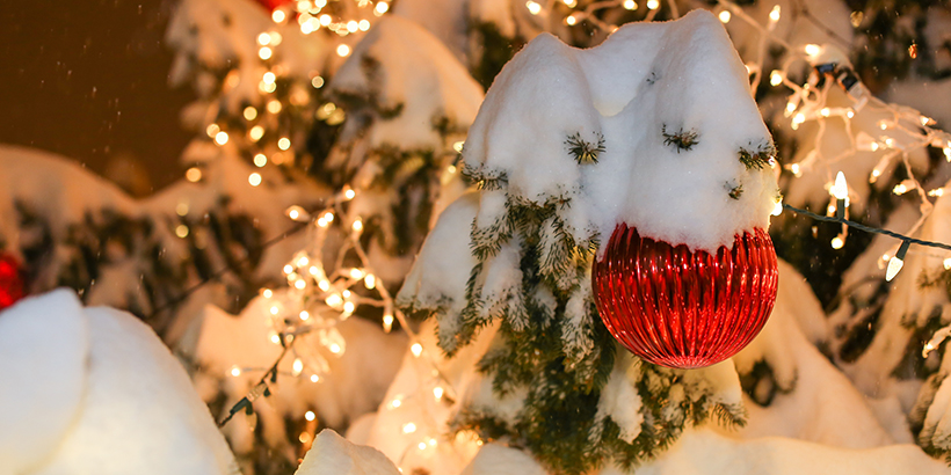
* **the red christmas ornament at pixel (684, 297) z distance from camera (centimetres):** 36.9
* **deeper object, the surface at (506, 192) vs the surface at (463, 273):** surface at (463, 273)
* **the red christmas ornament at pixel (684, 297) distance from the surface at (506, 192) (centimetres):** 10.0
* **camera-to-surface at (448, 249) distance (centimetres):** 47.1
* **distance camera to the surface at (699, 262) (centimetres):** 36.4
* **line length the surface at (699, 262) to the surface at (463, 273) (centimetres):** 15.1
